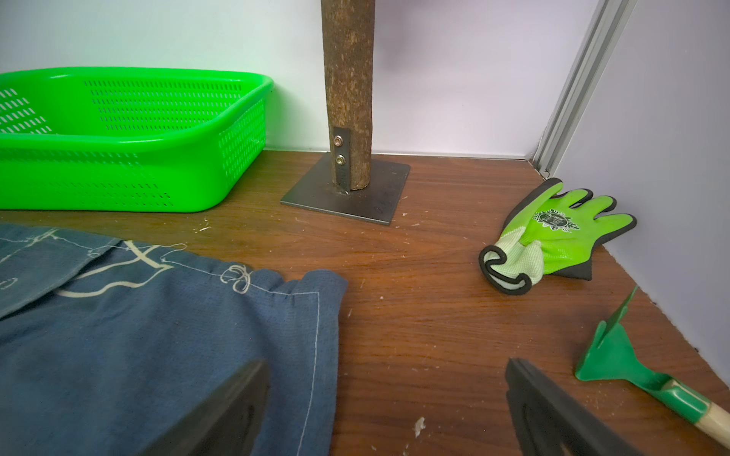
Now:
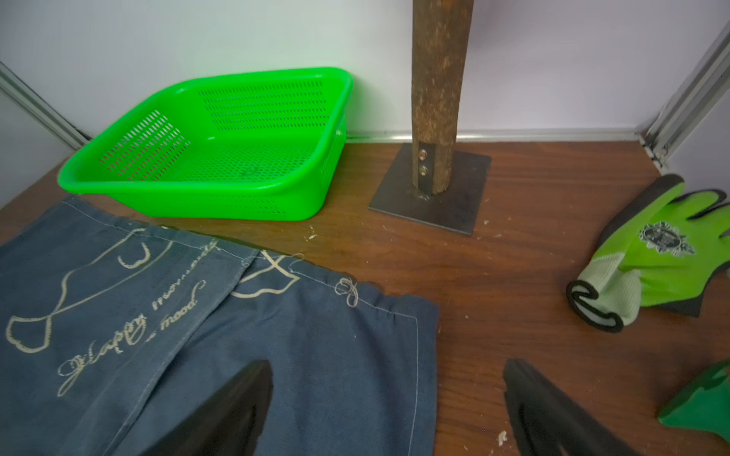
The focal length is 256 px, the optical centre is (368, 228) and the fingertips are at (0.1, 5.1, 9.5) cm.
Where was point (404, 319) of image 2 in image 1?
[304, 298]
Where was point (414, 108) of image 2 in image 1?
[327, 89]
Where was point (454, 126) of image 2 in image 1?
[368, 113]
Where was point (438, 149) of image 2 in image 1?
[353, 136]
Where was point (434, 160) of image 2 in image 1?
[350, 148]
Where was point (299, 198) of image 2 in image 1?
[190, 178]
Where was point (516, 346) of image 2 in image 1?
[435, 322]
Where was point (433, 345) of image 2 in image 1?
[336, 320]
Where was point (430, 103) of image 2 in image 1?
[342, 81]
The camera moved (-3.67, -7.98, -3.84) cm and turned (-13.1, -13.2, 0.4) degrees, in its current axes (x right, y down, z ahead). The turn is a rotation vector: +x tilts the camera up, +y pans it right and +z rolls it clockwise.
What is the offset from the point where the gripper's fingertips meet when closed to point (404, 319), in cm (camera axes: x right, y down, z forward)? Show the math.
Match in image 1: (304, 298)
Lens distortion: small
With the camera's turn undone = (304, 298) rotated by (13.1, 13.2, -0.4) degrees = (366, 237)
Disparity in y = 237 - 319 = -82 px
Pixels from centre = 237 - 228 = 9 px
Depth = (focal length × move down - pixels from centre × move ahead) / disparity = (256 × (-7.98) - 9 × (-3.84)) / (-82) = (-2042.88 - (-34.56)) / (-82) = -2008.32 / (-82) = 24.5 cm
Right of the camera ≈ 3.4 cm
Down from the camera ≈ 8.1 cm
From the fingertips = (right, down, depth) - fingertips = (3.4, 8.1, 24.5) - (0.1, 5.1, 9.5) = (3.3, 3.0, 15.0) cm
Between the fingers? no
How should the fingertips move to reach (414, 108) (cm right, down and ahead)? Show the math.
Match in image 1: (327, 89)
Lens distortion: small
With the camera's turn undone = (327, 89) rotated by (13.1, 13.2, -0.4) degrees = (383, 3)
Disparity in y = 3 - 108 = -105 px
Pixels from centre = 3 - 228 = -225 px
Depth = (focal length × move down - pixels from centre × move ahead) / disparity = (256 × (-7.98) - (-225) × (-3.84)) / (-105) = (-2042.88 - 864) / (-105) = -2906.88 / (-105) = 27.7 cm
Right of the camera ≈ 5.0 cm
Down from the camera ≈ -12.1 cm
From the fingertips = (right, down, depth) - fingertips = (5.0, -12.1, 27.7) - (0.1, 5.1, 9.5) = (4.9, -17.2, 18.2) cm
Between the fingers? no
